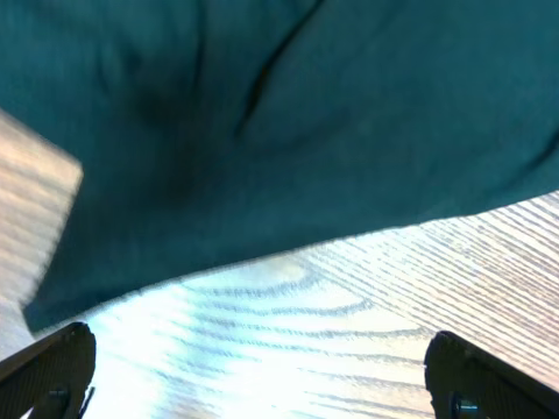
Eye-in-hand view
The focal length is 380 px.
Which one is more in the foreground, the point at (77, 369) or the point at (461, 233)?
The point at (77, 369).
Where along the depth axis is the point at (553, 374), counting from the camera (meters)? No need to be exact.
0.20 metres.
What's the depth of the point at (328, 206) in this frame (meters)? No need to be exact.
0.17 metres.
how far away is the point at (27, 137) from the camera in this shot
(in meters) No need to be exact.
0.16 metres.
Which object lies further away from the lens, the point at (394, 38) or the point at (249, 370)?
The point at (249, 370).
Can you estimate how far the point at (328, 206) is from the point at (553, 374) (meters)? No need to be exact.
0.15 metres.
